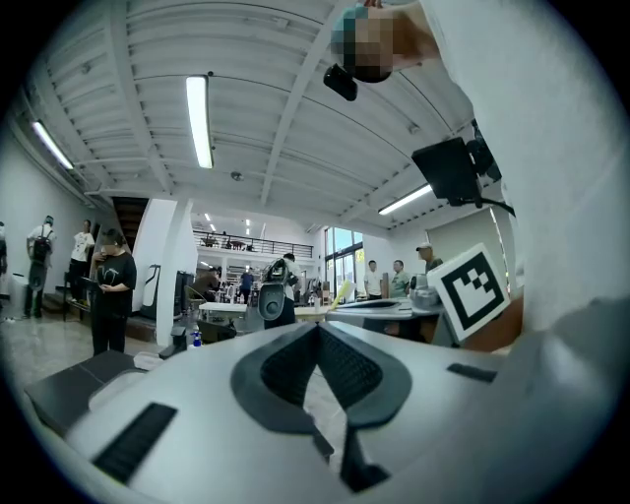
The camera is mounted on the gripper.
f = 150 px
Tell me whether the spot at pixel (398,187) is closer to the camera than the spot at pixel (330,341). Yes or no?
no
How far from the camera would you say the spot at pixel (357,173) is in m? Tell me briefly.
I'd say 1.87 metres.
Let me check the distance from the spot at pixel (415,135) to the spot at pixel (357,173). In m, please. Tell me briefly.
It's about 0.88 metres.
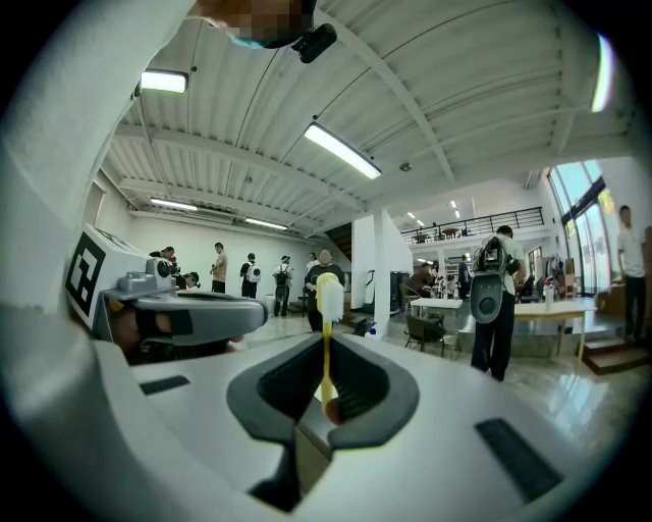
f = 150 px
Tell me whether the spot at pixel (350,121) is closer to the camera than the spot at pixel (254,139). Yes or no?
yes
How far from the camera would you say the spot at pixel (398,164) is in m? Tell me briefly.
I'd say 1.65 metres.
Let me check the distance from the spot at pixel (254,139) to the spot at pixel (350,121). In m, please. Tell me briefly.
It's about 1.05 metres.
